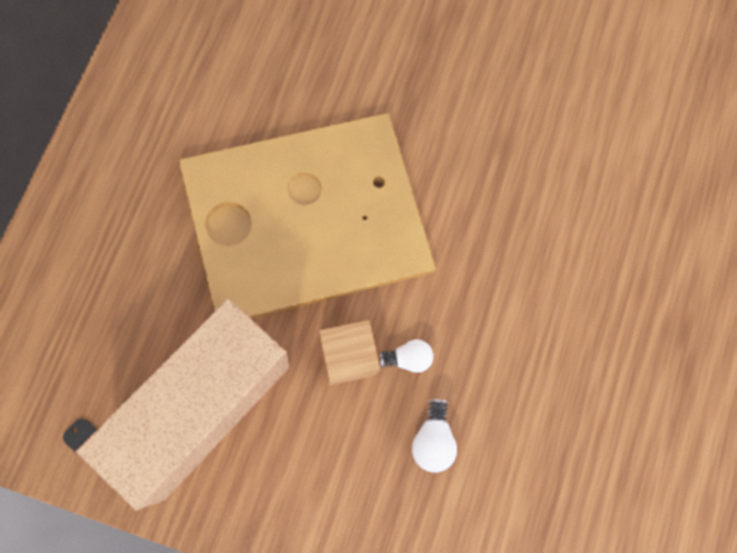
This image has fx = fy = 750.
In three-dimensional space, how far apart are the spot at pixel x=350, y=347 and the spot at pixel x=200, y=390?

12.7 cm

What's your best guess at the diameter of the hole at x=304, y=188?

2.9 cm

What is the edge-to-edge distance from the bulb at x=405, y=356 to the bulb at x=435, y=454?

2.3 cm

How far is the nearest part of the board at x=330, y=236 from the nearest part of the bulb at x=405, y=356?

5.2 cm

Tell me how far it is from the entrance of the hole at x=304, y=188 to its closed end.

0.5 cm

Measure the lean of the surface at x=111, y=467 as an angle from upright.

90°

